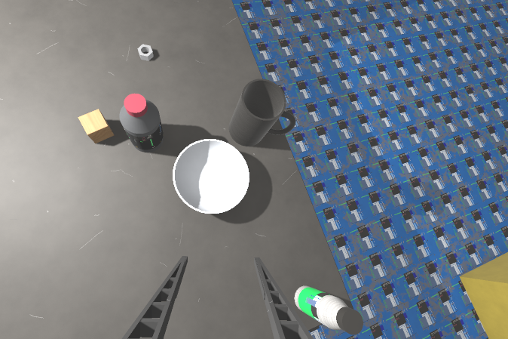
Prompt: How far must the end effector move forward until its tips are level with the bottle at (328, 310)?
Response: 15.6 cm

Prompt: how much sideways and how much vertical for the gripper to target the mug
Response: 7.5 cm to the right / 15.2 cm up

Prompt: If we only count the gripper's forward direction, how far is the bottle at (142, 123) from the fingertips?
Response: 21.1 cm

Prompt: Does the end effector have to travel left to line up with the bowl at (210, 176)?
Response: yep

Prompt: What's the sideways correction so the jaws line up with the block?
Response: 21.1 cm to the left

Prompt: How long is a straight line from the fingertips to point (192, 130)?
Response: 35.1 cm

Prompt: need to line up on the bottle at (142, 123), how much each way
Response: 11.8 cm to the left / 11.0 cm up

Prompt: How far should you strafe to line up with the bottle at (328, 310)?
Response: 15.0 cm to the right

